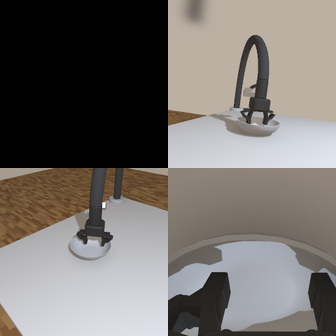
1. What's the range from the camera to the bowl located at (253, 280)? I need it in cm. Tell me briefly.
About 15.3cm.
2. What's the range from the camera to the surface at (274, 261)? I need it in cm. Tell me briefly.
About 14.1cm.
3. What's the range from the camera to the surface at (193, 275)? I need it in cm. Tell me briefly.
About 14.5cm.
